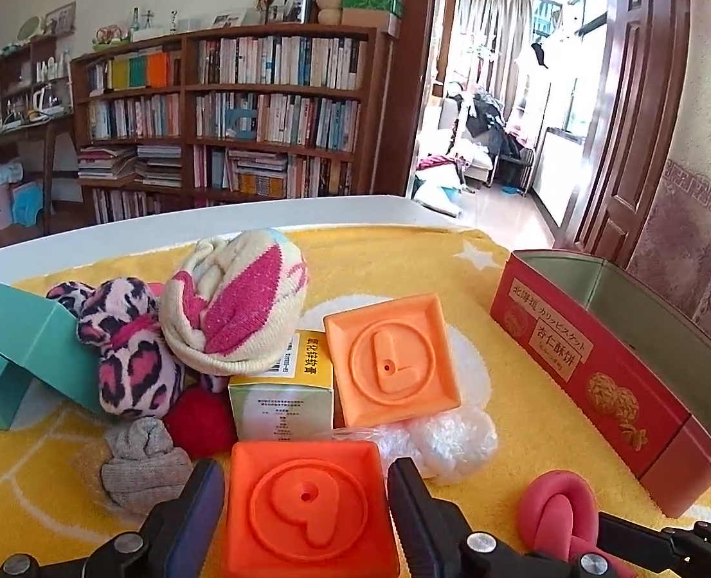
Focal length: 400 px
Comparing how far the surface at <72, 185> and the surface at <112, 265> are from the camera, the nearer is the surface at <112, 265>.
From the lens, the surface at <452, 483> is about 18 centimeters away.
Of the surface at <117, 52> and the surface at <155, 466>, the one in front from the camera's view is the surface at <155, 466>.
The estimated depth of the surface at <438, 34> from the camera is 145 centimeters.
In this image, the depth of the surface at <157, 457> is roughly 14 centimeters.
